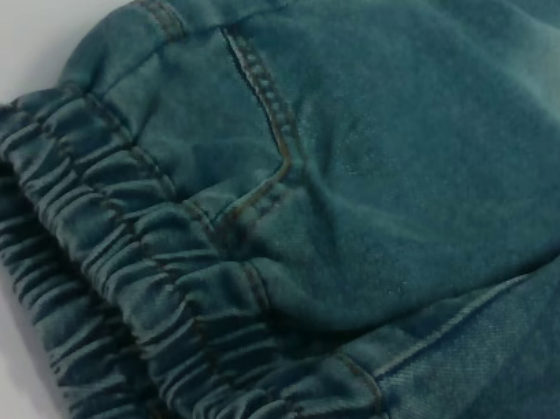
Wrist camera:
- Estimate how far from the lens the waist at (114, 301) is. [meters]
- approx. 0.241m
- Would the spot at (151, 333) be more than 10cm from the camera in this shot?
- yes
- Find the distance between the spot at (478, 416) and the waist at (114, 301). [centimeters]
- approx. 11.9cm
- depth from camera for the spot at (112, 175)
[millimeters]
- approx. 268mm
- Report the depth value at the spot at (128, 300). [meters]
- approx. 0.241m
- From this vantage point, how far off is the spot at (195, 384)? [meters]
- approx. 0.240m
